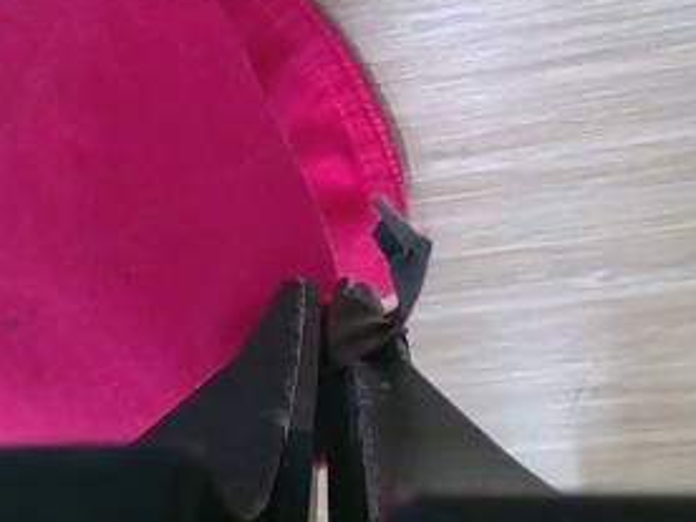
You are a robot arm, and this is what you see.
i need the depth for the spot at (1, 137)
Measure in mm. 219mm
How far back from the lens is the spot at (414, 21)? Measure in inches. 10.1in
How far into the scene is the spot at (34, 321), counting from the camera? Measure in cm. 21.4cm
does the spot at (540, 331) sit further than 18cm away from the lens yes
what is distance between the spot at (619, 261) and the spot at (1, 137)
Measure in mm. 177mm
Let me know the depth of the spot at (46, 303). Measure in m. 0.212m
